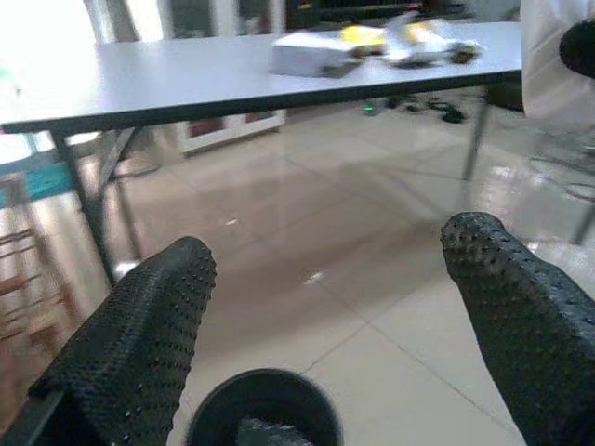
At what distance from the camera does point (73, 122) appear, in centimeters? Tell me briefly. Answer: The estimated depth of point (73, 122) from the camera is 51.6 centimeters.
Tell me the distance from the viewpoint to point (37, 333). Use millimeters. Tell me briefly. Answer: Measured from the camera, point (37, 333) is 536 millimeters away.
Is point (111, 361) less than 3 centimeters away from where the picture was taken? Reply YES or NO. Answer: NO
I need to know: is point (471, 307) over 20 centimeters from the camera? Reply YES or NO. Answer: NO
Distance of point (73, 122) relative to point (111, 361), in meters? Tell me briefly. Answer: The 3D distance between point (111, 361) and point (73, 122) comes to 0.567 meters.
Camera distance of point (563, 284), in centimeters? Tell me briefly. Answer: Point (563, 284) sits 6.6 centimeters from the camera.
